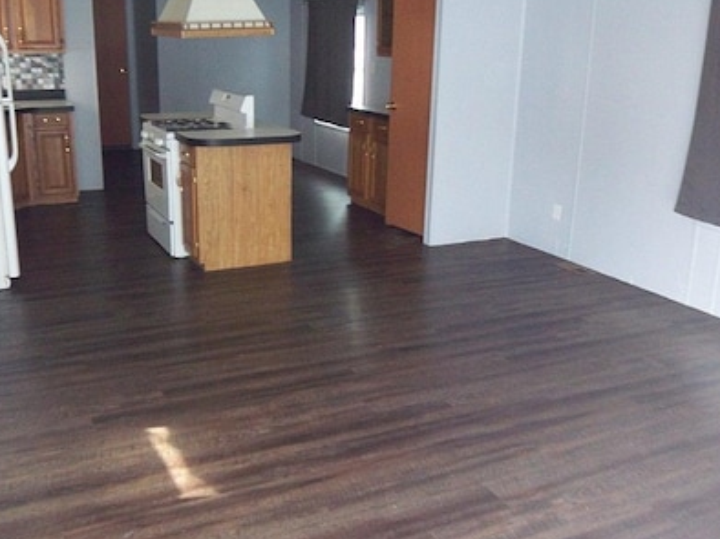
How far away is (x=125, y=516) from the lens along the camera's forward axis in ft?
8.60

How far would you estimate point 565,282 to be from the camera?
531 cm

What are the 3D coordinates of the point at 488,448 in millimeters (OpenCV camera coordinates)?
(513, 716, 3177)

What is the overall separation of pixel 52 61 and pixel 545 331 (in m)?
5.42

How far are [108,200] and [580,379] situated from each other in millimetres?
4993

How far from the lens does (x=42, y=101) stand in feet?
23.2

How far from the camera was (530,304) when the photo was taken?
485cm

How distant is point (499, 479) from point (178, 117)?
4.25 meters

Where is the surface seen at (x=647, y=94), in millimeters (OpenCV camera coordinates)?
(1825, -1122, 4971)

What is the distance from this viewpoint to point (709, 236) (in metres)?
4.69

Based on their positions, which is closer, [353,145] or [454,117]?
[454,117]

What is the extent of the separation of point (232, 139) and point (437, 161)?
5.36ft

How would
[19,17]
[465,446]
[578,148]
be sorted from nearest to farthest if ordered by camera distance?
[465,446] → [578,148] → [19,17]

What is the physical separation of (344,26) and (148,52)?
116 inches

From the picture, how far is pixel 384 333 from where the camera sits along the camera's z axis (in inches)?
169

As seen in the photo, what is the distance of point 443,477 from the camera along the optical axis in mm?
2949

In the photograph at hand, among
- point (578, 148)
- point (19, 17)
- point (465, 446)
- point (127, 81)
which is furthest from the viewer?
point (127, 81)

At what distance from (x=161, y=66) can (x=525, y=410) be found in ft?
24.5

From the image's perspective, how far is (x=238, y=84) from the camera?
32.2ft

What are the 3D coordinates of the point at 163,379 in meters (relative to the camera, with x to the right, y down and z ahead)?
(-0.94, 0.52, 3.64)

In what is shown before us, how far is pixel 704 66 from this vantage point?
4480 millimetres

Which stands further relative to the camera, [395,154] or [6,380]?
[395,154]

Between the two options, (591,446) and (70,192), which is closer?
(591,446)
